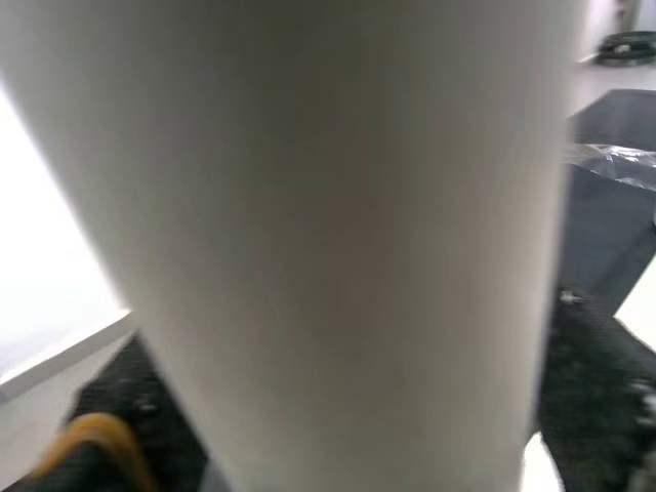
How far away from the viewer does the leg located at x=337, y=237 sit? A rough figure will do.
6 cm
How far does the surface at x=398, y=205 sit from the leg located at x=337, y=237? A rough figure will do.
1 cm
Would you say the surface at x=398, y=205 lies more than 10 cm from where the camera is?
Nope
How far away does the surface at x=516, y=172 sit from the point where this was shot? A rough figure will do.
6 cm
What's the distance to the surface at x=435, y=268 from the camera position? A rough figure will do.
7 cm
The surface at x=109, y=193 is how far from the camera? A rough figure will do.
6 cm
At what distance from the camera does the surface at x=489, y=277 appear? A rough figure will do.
7 cm
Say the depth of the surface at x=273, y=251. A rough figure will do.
6 cm
